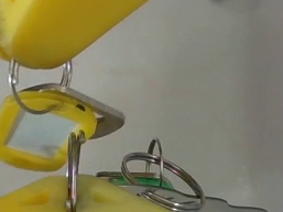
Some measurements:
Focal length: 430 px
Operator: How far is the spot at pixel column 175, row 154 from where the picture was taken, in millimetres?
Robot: 321 mm
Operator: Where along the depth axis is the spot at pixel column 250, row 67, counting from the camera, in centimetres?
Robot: 37.2 cm
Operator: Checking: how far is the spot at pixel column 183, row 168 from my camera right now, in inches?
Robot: 12.3 in
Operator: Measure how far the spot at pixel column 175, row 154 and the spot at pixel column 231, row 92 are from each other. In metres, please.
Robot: 0.073 m
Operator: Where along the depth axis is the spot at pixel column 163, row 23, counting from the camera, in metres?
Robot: 0.364 m
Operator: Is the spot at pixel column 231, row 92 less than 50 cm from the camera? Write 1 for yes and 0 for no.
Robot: 1
